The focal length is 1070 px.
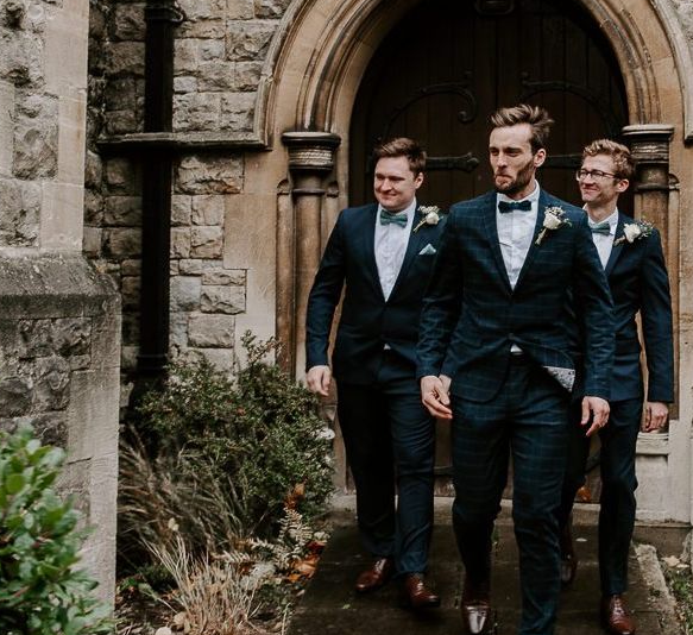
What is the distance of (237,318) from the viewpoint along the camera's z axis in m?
6.24

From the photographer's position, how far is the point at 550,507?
3.66 meters

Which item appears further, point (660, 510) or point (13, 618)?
point (660, 510)

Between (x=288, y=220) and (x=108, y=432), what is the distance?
6.79 feet

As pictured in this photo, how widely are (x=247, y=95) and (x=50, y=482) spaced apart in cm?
417

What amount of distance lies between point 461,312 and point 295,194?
96.4 inches

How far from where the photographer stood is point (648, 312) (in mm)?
4233

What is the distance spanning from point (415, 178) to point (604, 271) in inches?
37.2

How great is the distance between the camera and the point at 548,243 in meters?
3.73

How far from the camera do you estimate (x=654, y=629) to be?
13.8 ft

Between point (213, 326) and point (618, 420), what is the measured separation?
9.27 ft

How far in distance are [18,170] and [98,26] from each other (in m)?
2.50

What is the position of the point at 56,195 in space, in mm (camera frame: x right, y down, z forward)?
(-1174, -494, 4359)

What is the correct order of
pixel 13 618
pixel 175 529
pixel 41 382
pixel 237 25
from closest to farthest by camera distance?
pixel 13 618 → pixel 41 382 → pixel 175 529 → pixel 237 25

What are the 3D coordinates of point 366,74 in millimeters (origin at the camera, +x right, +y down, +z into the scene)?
(123, -1478, 6514)

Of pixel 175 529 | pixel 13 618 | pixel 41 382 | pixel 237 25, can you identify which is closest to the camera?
pixel 13 618

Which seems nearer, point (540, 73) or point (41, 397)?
point (41, 397)

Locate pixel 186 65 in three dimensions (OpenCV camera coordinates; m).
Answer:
(-0.94, -1.48, 6.31)

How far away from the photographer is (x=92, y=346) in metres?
4.41

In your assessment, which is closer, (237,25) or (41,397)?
(41,397)

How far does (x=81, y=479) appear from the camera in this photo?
4.37 metres

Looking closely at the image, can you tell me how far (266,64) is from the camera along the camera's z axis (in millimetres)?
6153

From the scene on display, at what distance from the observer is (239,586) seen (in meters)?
4.76
